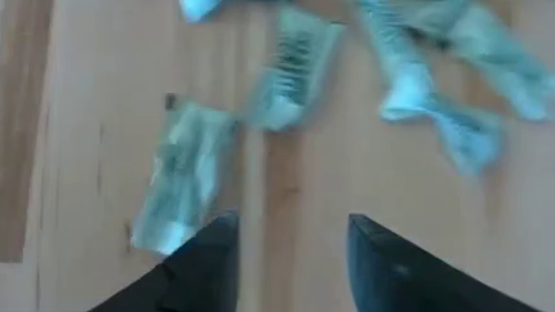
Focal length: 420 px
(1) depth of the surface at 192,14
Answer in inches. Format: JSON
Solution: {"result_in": 6.9}
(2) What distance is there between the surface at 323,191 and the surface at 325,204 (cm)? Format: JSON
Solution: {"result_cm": 0.5}
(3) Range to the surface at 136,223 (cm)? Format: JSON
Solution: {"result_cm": 15.7}
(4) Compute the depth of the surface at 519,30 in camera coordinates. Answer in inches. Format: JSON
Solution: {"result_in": 8.5}
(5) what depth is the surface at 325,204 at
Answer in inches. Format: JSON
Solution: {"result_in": 6.9}
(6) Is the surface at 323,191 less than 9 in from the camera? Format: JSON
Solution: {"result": true}
